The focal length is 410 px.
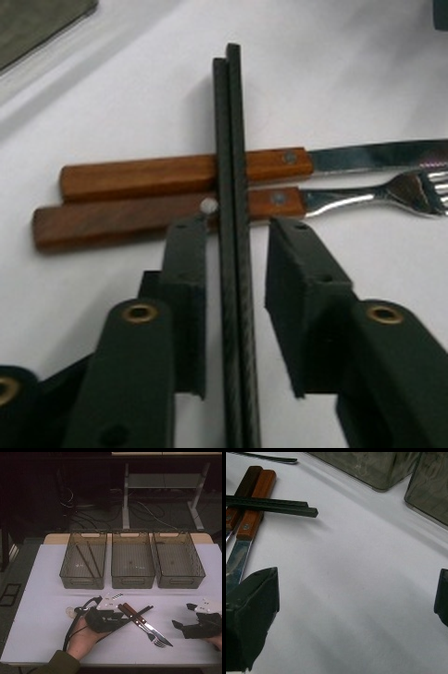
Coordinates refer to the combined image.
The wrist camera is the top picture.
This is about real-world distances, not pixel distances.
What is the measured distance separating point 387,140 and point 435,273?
0.218 ft

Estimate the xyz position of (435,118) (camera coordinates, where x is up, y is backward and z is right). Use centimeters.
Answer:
(5.2, -20.5, 10.4)

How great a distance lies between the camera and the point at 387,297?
0.493 feet

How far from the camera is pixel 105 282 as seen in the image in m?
0.137

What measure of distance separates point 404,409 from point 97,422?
3.9 cm

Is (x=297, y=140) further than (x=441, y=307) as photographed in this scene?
Yes

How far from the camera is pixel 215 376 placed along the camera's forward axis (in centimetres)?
12.8

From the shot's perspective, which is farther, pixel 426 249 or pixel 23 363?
pixel 426 249

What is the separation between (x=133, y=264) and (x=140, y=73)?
0.100 m

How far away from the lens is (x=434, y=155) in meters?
0.181

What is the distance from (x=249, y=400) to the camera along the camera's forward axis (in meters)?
0.111

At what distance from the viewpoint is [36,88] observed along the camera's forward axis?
177 mm

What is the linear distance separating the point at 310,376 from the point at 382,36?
8.69 inches

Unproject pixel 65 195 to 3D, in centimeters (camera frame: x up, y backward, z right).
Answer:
(1.0, -14.0, -5.6)

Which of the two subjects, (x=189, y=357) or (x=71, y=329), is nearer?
(x=189, y=357)

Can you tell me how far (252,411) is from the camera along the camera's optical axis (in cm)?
10.5

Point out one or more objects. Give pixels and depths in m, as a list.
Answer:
- knife (180,172): 0.152 m
- fork (125,219): 0.140 m

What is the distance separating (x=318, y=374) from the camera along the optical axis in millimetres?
78
